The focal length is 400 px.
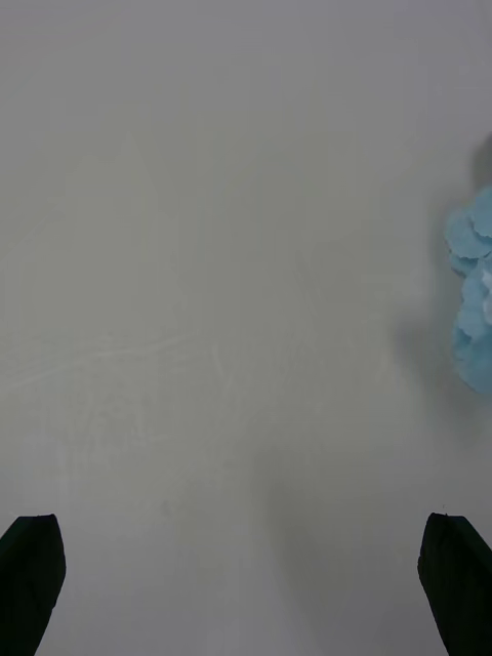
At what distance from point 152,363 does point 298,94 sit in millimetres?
205

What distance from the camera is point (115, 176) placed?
10.41 inches

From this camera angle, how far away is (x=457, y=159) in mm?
259

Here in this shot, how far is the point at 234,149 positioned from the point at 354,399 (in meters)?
0.178

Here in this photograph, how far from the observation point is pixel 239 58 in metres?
0.279

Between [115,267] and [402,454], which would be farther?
[115,267]

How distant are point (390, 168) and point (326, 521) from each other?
8.63 inches

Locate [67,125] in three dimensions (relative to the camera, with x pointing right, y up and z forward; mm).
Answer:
(-121, 139, 273)

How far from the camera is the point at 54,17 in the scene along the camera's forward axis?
291 millimetres

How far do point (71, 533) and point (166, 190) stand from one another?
0.214 meters

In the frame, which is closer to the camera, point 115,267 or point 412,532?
point 412,532

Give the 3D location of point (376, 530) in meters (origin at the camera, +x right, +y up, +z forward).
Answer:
(0.073, -0.111, 0.218)

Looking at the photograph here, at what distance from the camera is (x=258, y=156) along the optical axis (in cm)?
26.4

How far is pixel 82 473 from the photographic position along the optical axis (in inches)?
9.03

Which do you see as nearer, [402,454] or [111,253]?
[402,454]

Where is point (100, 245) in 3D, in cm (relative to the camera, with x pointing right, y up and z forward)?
(-9.1, 5.3, 25.6)

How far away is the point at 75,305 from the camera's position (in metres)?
0.248

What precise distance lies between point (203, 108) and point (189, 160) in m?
0.041

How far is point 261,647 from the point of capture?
0.209 metres

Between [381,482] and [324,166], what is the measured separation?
0.197m

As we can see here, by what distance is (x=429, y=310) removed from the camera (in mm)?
240
